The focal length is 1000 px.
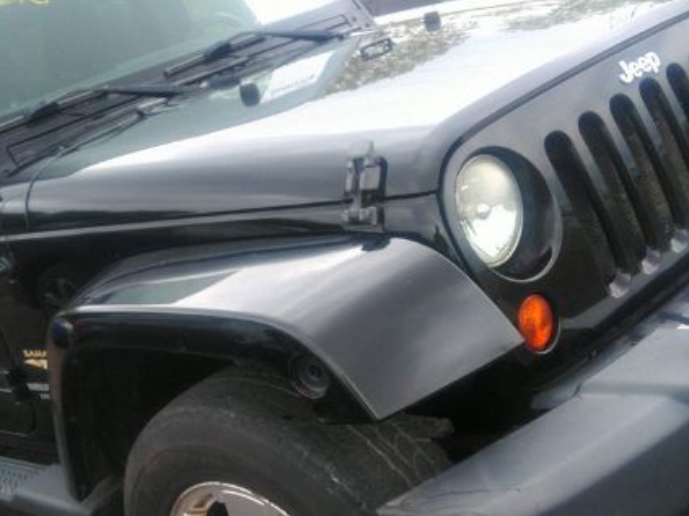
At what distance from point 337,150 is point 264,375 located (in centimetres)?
48

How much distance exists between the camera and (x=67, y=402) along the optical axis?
2299 mm

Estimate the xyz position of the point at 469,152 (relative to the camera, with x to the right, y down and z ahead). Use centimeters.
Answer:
(23, -20, 193)

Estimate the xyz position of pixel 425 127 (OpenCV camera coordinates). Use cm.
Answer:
(15, -24, 192)

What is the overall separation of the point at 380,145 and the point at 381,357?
457 millimetres

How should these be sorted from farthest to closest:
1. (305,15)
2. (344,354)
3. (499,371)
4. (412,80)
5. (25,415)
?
(305,15), (25,415), (412,80), (499,371), (344,354)

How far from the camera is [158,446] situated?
6.83 ft

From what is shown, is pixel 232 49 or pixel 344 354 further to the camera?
pixel 232 49

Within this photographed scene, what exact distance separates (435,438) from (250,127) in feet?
2.67

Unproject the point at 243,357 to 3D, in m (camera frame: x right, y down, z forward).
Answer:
(-0.19, 0.18, 1.81)

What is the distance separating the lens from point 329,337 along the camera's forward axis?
1667 millimetres

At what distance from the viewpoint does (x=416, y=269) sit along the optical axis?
1.78 metres

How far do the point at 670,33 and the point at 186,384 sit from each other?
1438mm

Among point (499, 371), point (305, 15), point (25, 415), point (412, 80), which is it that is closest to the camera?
point (499, 371)

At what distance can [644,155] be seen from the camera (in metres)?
2.27

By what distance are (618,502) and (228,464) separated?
735 millimetres

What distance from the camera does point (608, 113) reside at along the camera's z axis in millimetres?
2222

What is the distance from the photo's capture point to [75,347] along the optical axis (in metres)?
2.16

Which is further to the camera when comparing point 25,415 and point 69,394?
point 25,415

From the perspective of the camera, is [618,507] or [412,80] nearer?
[618,507]

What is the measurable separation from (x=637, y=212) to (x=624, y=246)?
0.33 ft

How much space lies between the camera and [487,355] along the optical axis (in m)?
1.75

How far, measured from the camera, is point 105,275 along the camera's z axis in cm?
227
